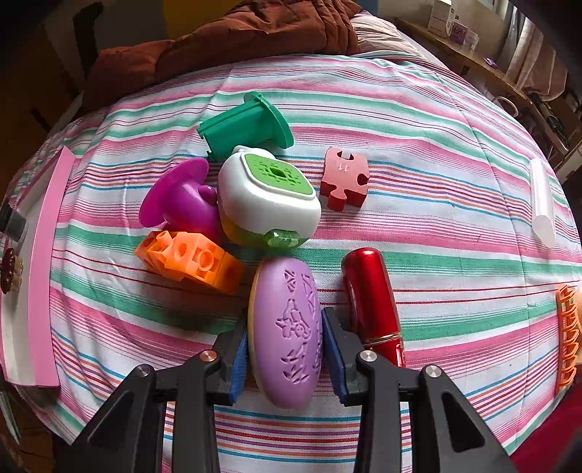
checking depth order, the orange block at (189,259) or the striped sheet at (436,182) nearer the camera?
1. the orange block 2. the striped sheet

1

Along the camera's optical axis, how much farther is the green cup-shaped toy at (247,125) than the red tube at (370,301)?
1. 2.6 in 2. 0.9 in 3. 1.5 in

3

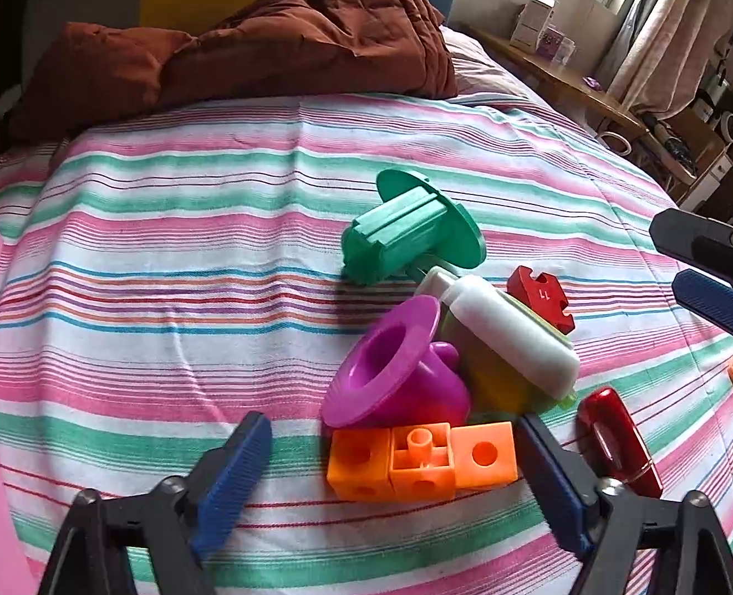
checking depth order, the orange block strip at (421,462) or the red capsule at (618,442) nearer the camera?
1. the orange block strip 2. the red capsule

1

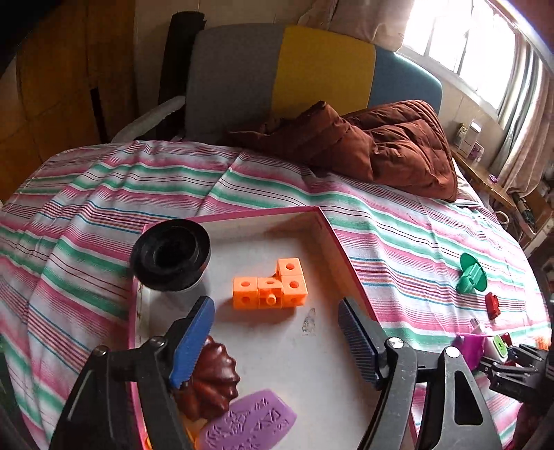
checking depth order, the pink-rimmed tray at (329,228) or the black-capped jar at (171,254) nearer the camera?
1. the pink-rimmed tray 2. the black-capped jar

2

